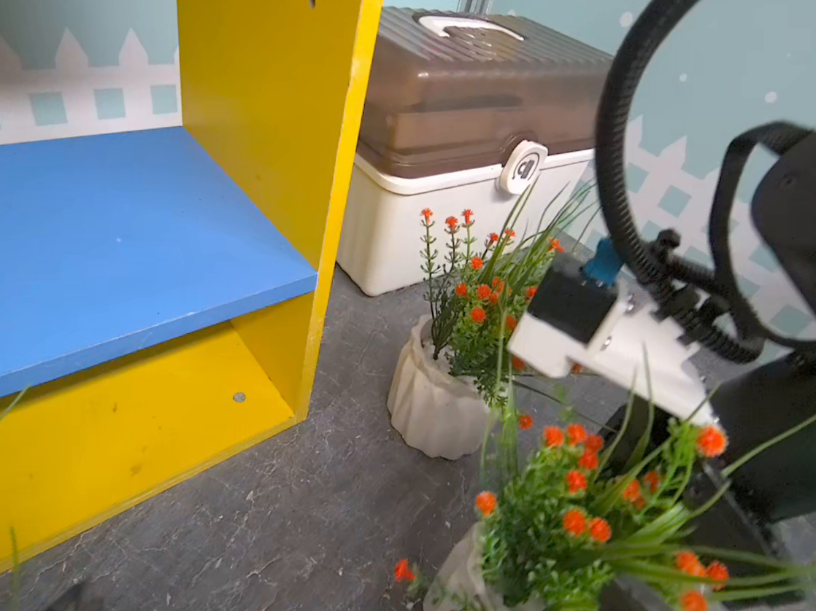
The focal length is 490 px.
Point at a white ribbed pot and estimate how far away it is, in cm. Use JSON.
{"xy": [439, 410], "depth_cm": 37.0}
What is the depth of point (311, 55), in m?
0.242
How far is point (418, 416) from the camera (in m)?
0.381
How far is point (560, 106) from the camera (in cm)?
49.6
